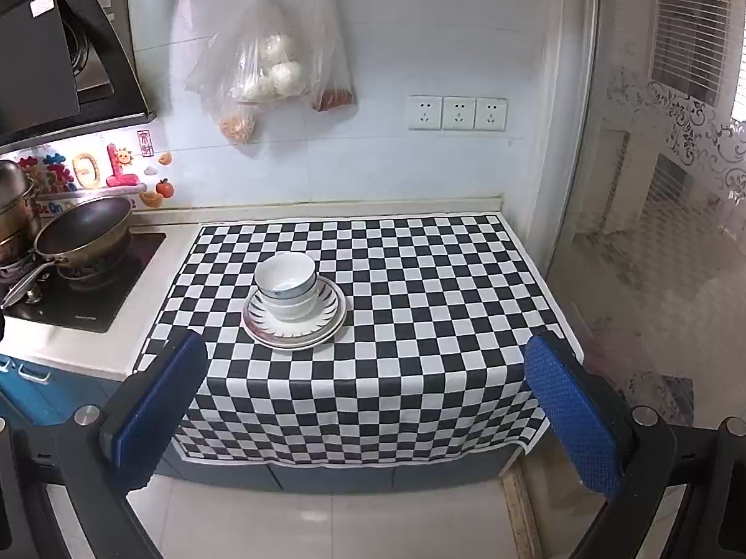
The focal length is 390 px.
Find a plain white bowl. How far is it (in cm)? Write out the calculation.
Position in the image: (285, 276)
Edge pixels: (254, 276), (317, 276)
Apparent size = 317 − 254 = 63 px
Actual size ≈ 13.0 cm
Distance = focal length × actual size / apparent size = 390 × 13.0 / 63 = 80.5 cm
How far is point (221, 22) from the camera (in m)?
0.887
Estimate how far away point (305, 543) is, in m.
1.005
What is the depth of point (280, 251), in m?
1.046
